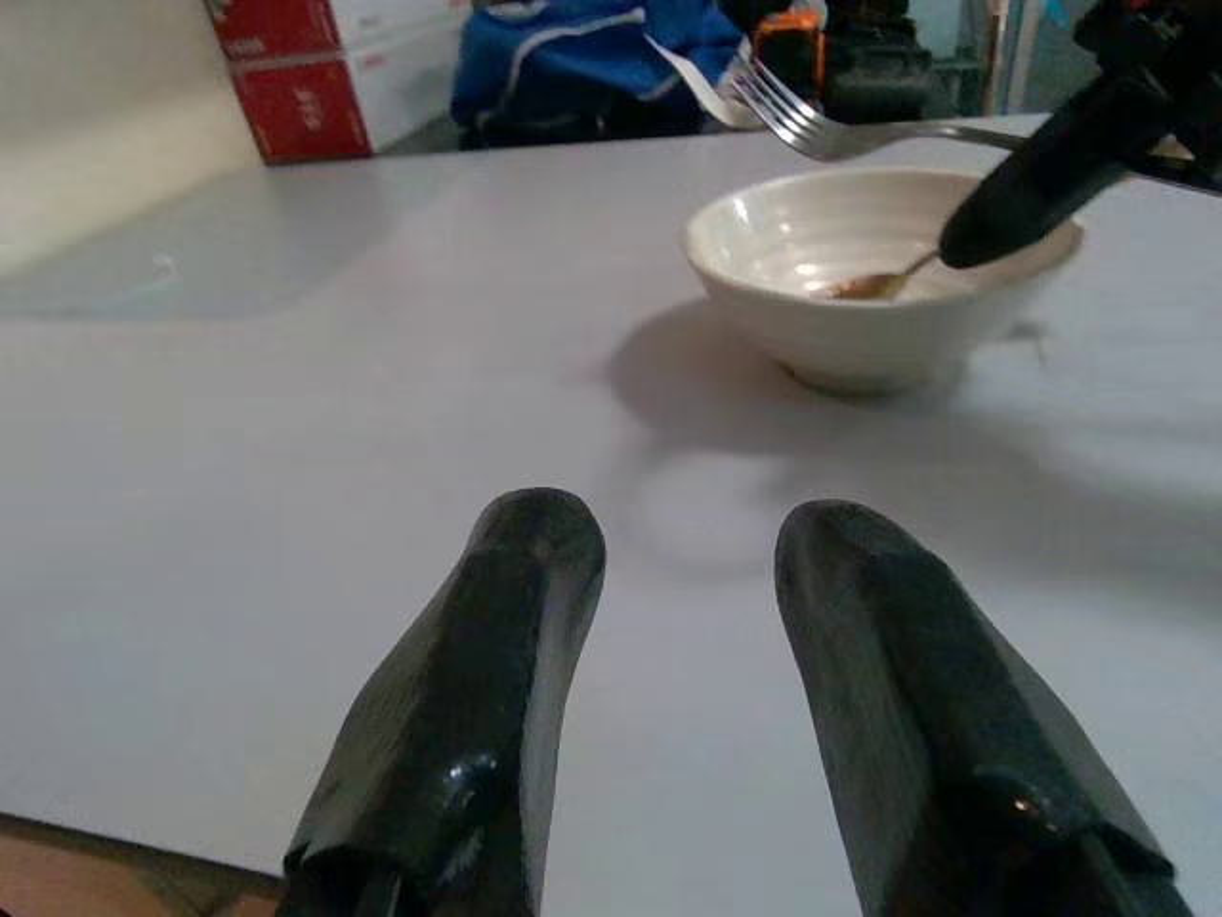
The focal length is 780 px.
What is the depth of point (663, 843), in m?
0.18
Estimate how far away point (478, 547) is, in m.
0.08
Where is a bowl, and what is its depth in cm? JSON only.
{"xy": [860, 266], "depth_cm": 36.6}
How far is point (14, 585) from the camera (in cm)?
29.4
